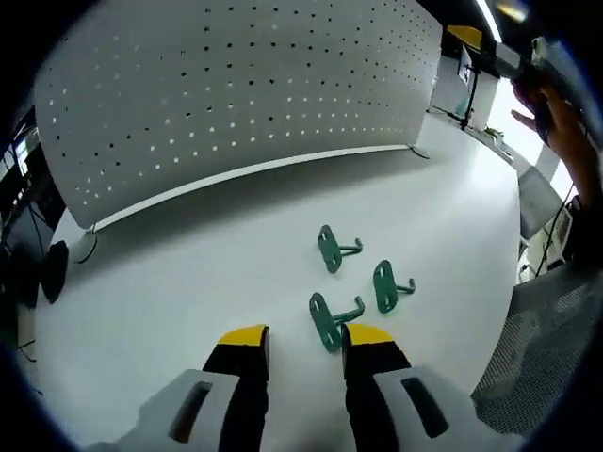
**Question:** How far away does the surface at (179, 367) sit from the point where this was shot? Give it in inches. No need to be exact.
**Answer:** 4 inches

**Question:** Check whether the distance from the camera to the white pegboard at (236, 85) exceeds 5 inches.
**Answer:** Yes

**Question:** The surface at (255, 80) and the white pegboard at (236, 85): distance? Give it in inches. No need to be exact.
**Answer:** 1 inch

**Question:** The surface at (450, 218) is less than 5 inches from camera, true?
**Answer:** No

